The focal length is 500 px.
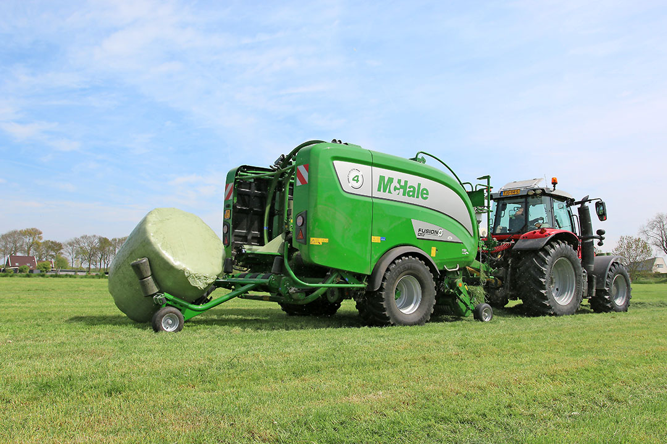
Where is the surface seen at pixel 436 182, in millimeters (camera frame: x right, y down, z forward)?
(1624, -625, 7922)

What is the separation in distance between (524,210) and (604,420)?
307 inches

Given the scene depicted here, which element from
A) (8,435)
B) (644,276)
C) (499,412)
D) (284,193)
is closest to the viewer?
(8,435)

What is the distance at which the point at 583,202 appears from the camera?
35.0 ft

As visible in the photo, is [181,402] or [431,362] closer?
[181,402]

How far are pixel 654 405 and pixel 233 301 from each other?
412 inches

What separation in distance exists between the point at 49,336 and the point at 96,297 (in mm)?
8030

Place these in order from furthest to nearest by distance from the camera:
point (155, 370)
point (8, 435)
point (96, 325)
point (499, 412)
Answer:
point (96, 325) → point (155, 370) → point (499, 412) → point (8, 435)

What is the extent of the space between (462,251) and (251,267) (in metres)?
3.45

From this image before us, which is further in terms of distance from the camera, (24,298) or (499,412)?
(24,298)

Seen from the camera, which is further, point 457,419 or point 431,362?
point 431,362

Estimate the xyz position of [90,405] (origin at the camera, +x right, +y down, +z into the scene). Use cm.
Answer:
(-144, 109, 300)

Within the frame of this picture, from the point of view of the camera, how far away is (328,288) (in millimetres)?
6926

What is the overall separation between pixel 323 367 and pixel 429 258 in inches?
151

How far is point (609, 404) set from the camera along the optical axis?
3.22 m

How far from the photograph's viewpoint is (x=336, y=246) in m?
6.63

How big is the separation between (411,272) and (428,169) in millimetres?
1667

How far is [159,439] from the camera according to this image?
2.49m

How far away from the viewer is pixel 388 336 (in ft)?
19.6

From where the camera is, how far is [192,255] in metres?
6.80

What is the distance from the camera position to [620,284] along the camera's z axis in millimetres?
11039

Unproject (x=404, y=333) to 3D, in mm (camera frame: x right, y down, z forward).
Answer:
(877, 1382, 6258)

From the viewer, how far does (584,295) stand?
10.1m
